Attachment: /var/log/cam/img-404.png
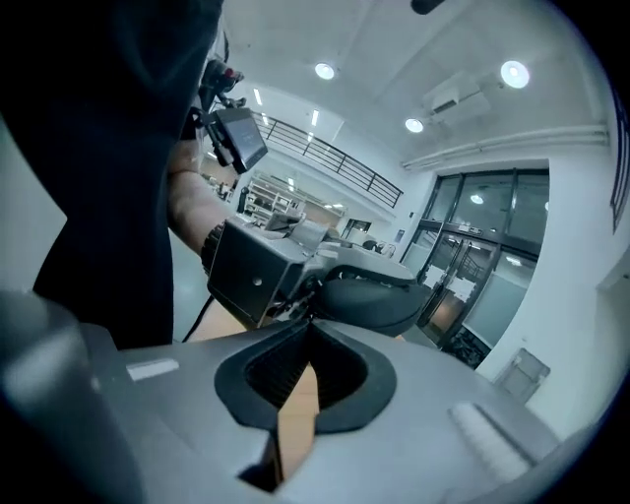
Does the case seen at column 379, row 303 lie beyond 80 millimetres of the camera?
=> Yep
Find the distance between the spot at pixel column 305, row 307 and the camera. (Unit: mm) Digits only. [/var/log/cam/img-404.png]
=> 133
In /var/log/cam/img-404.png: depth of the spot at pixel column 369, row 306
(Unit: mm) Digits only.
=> 116
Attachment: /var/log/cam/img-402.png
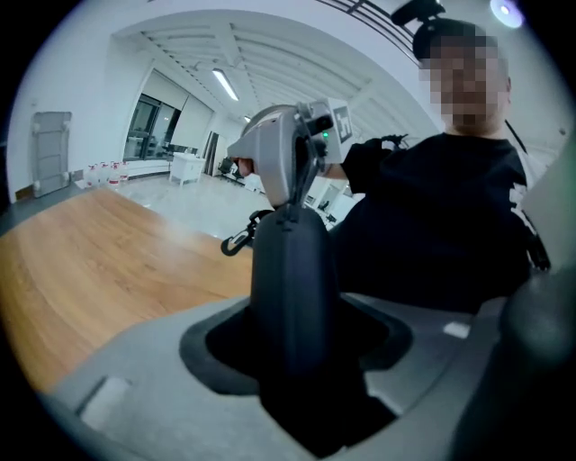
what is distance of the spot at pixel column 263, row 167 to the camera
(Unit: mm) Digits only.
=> 100
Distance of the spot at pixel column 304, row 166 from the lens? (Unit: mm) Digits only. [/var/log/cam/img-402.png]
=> 150
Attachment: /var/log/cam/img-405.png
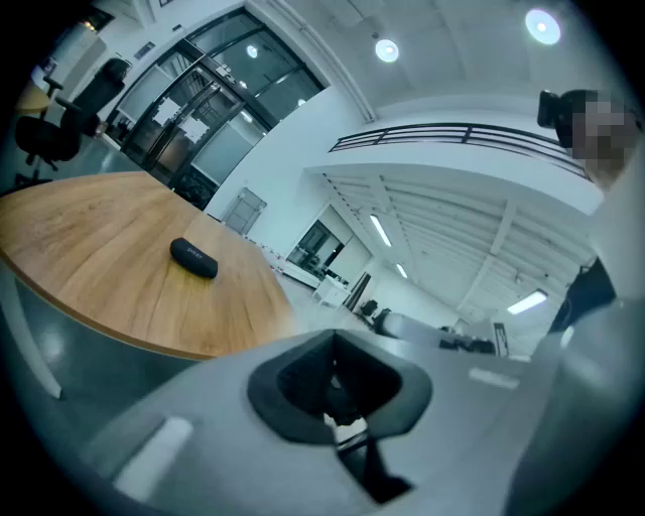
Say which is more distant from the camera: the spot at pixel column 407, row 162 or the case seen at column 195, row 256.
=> spot at pixel column 407, row 162
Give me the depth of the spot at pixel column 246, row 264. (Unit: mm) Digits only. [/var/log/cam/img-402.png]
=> 489
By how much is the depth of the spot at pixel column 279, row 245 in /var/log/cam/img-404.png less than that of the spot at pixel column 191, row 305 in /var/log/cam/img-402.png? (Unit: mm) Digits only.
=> 162
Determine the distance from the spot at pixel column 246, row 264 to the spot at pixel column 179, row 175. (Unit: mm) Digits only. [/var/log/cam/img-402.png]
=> 3758
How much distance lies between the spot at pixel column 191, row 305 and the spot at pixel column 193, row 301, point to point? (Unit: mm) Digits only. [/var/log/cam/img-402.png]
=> 14
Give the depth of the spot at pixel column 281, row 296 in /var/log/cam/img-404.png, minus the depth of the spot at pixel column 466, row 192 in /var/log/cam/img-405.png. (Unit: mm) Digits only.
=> -1225
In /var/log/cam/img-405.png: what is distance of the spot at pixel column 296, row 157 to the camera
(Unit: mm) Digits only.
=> 3038
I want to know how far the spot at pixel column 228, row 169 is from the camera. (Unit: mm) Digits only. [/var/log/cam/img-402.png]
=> 4684
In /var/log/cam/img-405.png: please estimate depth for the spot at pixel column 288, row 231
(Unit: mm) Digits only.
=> 3650
